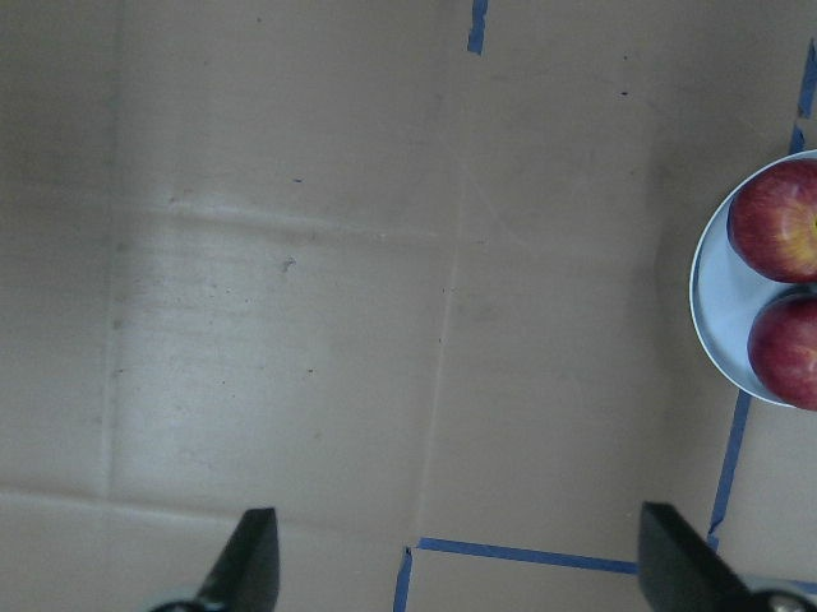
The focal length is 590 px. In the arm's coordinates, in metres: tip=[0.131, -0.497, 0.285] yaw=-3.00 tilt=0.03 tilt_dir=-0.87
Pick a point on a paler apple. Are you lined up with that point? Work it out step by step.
Paler apple: pixel (772, 213)
Where the gripper would land: (434, 351)
Error right in the image: about 0.205 m
Error up in the image: about 0.092 m
Image right, in the arm's axes = (cos(yaw), sin(yaw)) = (cos(-3.00), sin(-3.00)) = (-0.990, -0.141)
Image up, in the arm's axes = (-sin(yaw), cos(yaw)) = (0.141, -0.990)
Move = error right * image right + error up * image up = 0.205 * (-0.990, -0.141) + 0.092 * (0.141, -0.990) = (-0.190, -0.120) m
Goal = tip + move = (0.131, -0.497) + (-0.190, -0.120) = (-0.059, -0.617) m
Distance to move = sqrt((-0.190)^2 + (-0.120)^2) = 0.225 m
Lined up (within 0.02 m)? 0.225 >= 0.02, so no
